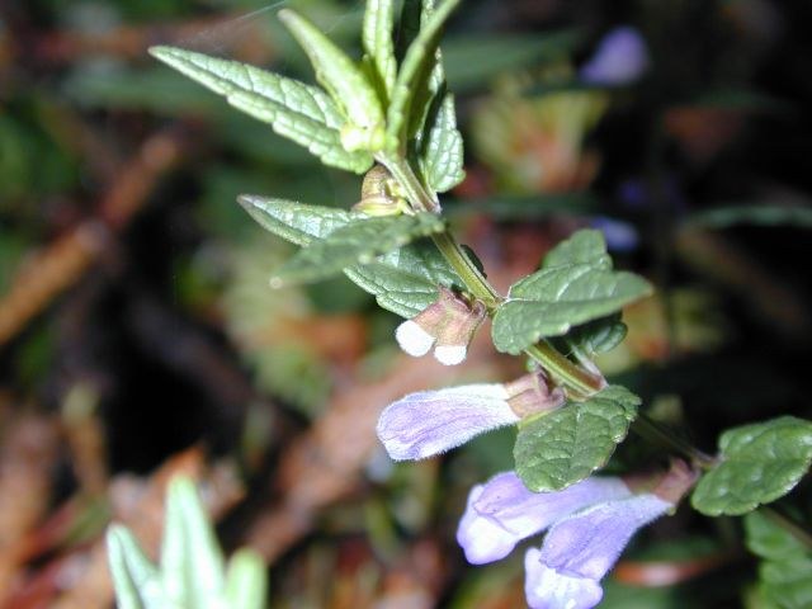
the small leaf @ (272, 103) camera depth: 14.0 cm
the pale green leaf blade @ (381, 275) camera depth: 15.1 cm
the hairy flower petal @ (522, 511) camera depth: 15.4 cm
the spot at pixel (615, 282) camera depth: 13.2 cm
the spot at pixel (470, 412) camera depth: 15.3 cm
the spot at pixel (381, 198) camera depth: 14.3 cm
